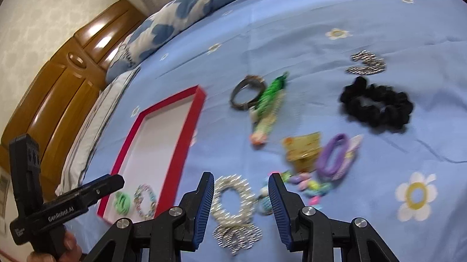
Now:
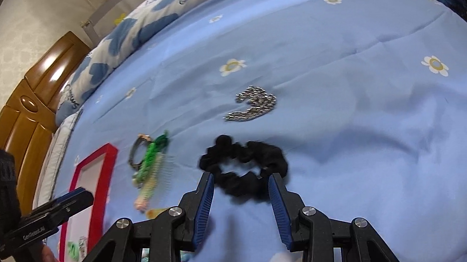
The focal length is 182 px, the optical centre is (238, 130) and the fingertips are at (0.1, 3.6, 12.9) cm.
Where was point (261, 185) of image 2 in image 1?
[399, 116]
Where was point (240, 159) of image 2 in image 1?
[373, 98]
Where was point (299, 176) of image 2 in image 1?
[416, 116]
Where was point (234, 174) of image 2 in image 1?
[375, 107]
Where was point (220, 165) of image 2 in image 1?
[360, 100]
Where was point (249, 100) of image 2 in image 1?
[363, 60]
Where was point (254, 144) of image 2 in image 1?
[385, 88]
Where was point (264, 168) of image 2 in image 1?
[398, 104]
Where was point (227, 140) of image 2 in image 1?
[362, 81]
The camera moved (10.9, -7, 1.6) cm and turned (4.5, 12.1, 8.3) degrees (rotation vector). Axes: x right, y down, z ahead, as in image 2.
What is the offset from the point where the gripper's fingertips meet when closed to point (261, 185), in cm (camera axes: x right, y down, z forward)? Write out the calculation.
Match in image 1: (399, 116)
Lens distortion: too large to triangulate
Depth by eye ≈ 14.6 cm
Right of the camera ≈ 1.9 cm
Down from the camera ≈ 4.6 cm
From the fingertips = (right, down, depth) − fingertips = (1.9, 4.6, 14.6) − (0.1, 3.6, 12.9) = (1.8, 1.0, 1.7) cm
Between the fingers? maybe
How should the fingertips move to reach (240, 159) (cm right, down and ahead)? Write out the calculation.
Match in image 1: (373, 98)
Lens distortion: too large to triangulate
Depth by eye ≈ 17.2 cm
Right of the camera = (x − centre x) × depth / focal length = (240 − 238) × 17.2 / 182 = 0.2 cm
Down from the camera = (y − centre y) × depth / focal length = (159 − 130) × 17.2 / 182 = 2.7 cm
From the fingertips = (right, down, depth) − fingertips = (0.2, 2.7, 17.2) − (0.1, 3.6, 12.9) = (0.1, -0.9, 4.3) cm
Between the fingers? no
